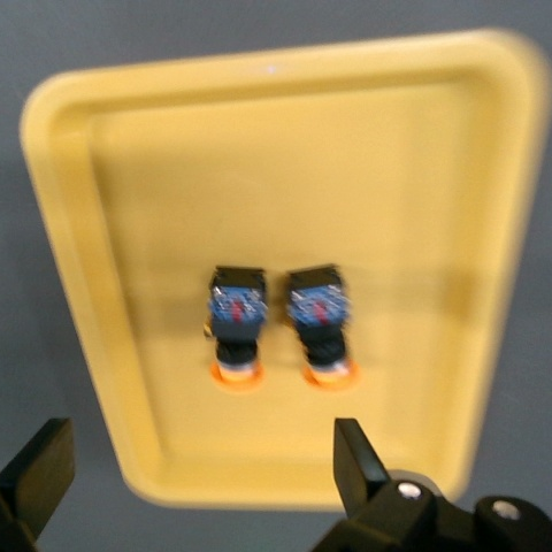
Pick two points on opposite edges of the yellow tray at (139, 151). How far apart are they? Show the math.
True size ≈ 28.7 cm
Edge pixels: (69, 304), (518, 259)
Apparent size = √((518 − 69)² + (304 − 259)²) = 451 px
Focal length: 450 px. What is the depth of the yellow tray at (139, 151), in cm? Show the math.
Distance = focal length × true size / apparent size = 450 × 28.7 / 451 = 28.6 cm
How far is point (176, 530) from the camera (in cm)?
44.2
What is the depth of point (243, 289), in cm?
27.6
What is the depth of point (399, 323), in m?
0.306
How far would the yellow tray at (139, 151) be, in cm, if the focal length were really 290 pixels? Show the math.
Distance = focal length × true size / apparent size = 290 × 28.7 / 451 = 18.5 cm
